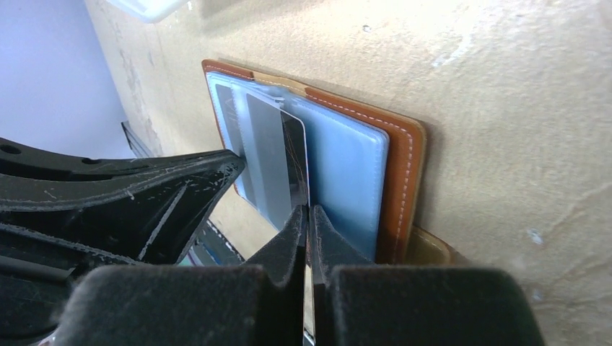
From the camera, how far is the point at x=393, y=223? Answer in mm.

It's roughly 115mm from the lens.

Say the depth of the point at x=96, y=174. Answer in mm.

Approximately 163mm.

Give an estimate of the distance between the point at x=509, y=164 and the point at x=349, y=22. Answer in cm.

Estimated: 7cm.

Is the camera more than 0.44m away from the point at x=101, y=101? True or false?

true

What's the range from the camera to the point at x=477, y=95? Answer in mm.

That's 82mm.

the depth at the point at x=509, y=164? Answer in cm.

Depth: 8cm.

